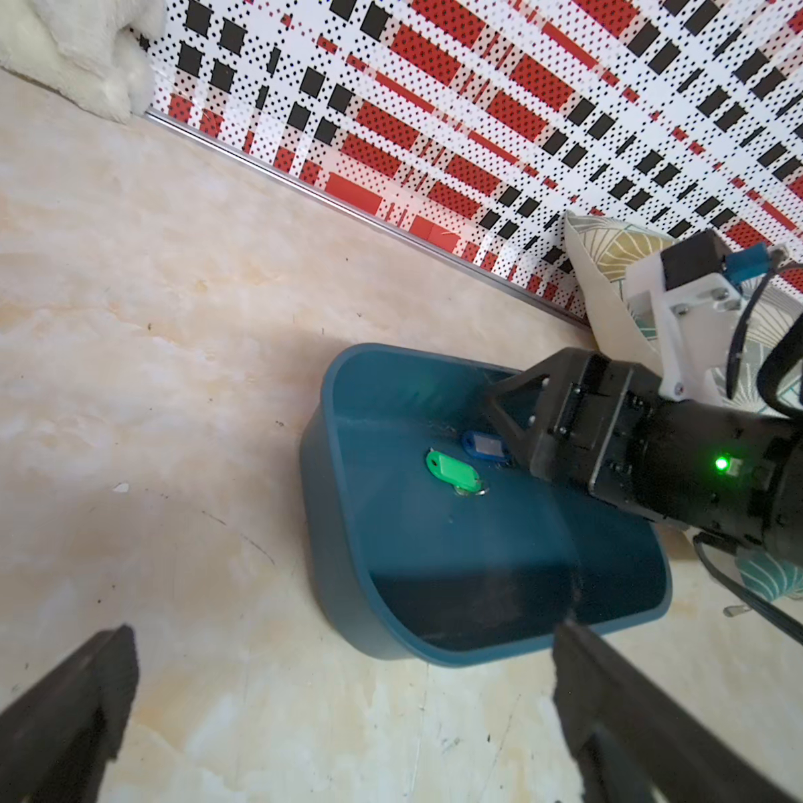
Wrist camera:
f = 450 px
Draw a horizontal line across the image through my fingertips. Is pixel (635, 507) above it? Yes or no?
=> Yes.
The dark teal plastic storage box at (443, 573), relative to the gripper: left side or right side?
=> That's right.
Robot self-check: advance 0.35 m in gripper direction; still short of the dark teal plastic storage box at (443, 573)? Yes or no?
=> No.
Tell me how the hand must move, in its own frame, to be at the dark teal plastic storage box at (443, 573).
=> Go 66 mm right, 138 mm down and 149 mm forward.
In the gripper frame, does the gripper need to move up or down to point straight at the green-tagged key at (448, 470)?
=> In the gripper frame, the vertical direction toward the green-tagged key at (448, 470) is down.
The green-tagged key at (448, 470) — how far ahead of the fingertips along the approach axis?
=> 207 mm in the pointing direction.
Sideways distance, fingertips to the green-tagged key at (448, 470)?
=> It's 78 mm right.
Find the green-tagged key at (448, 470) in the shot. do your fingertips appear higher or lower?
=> In the shot, the fingertips appear lower than the green-tagged key at (448, 470).
